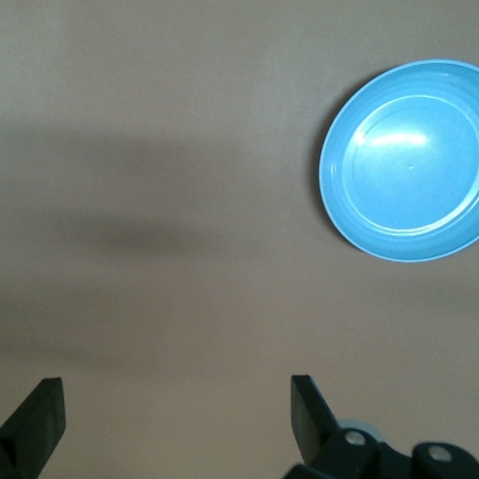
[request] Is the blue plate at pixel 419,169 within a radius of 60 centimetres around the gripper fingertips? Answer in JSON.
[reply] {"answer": true}
